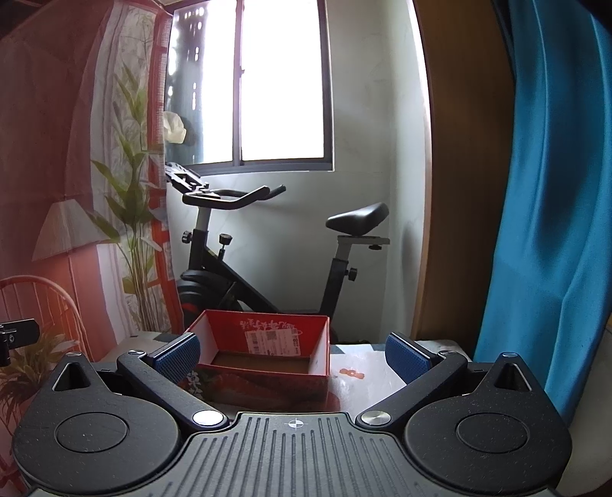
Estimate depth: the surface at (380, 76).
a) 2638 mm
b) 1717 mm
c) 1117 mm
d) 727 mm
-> c) 1117 mm
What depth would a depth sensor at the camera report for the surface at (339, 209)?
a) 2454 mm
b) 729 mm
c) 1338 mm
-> c) 1338 mm
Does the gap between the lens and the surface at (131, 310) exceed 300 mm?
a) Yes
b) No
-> a) Yes
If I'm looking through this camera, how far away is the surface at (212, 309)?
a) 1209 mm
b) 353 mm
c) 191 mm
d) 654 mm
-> a) 1209 mm
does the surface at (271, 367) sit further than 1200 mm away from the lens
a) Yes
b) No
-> b) No
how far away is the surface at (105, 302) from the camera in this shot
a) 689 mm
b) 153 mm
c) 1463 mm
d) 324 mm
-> a) 689 mm
